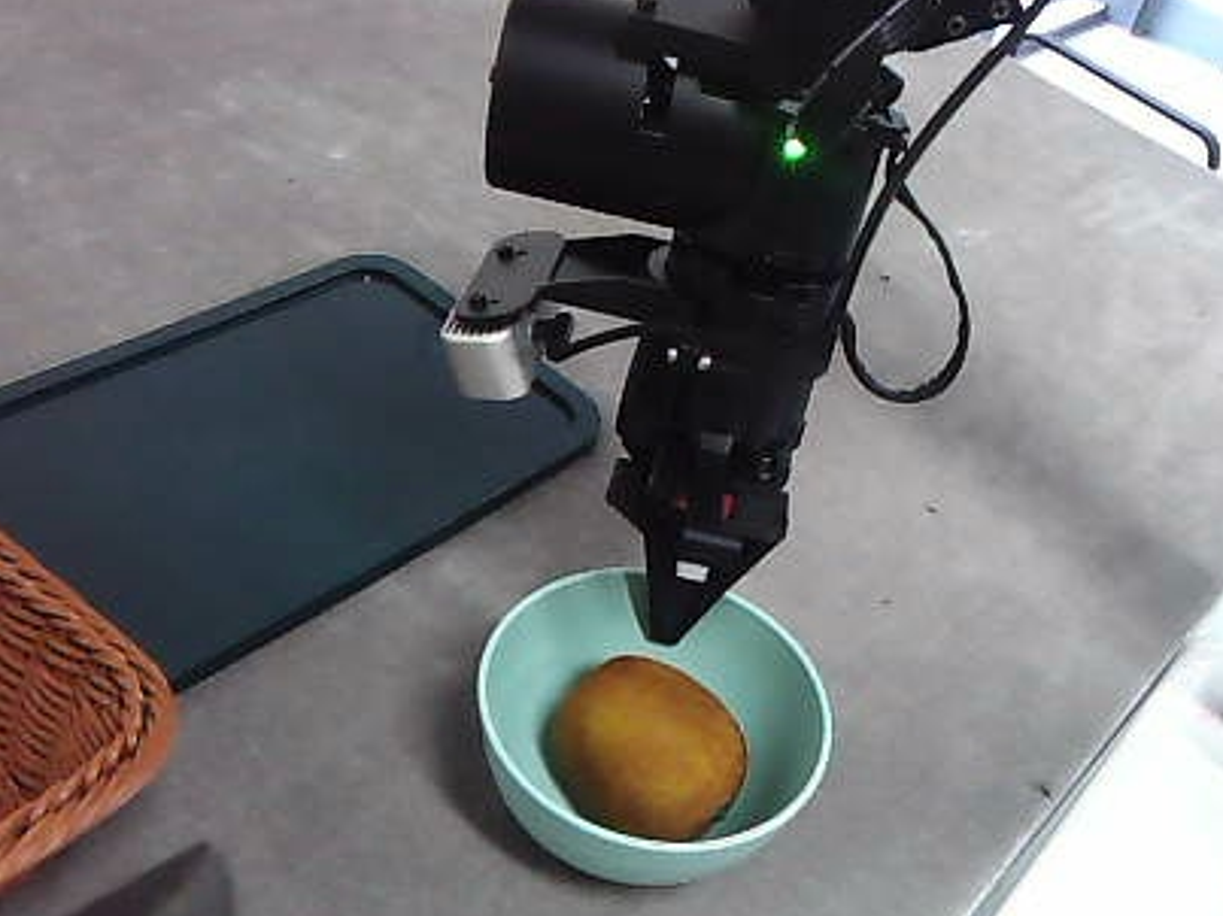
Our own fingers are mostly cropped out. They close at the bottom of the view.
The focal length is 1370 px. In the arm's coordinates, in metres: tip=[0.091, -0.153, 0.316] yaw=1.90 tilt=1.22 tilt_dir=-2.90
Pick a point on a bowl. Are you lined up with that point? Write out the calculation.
Bowl: pixel (511, 696)
Spot straight below the gripper: below the picture
Gap right in the picture ≈ -0.027 m
Gap up in the picture ≈ 0.255 m
Picture right, in the arm's axes = (cos(yaw), sin(yaw)) = (cos(1.90), sin(1.90)) = (-0.323, 0.946)
Picture up, in the arm's axes = (-sin(yaw), cos(yaw)) = (-0.946, -0.323)
Move = gap right · picture right + gap up · picture up = -0.027 · (-0.323, 0.946) + 0.255 · (-0.946, -0.323) = (-0.233, -0.108) m
Target = tip + move = (0.091, -0.153) + (-0.233, -0.108) = (-0.142, -0.261) m
Length of the move = √((-0.233)² + (-0.108)²) = 0.257 m
Lined up (within 0.02 m)? 0.257 ≥ 0.02, so no
